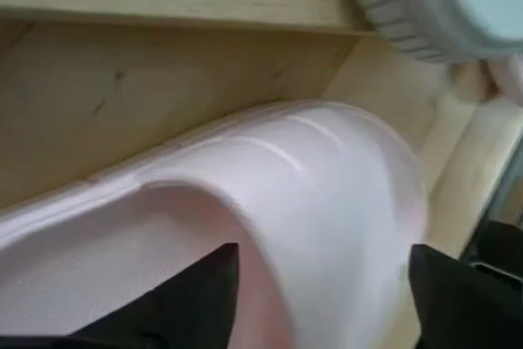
Lining up the fingers on the pale pink slide at (309, 165) means moving them 0.6 cm left and 2.3 cm up.
From where the picture was taken, the pale pink slide at (309, 165) is about 12.4 cm away.
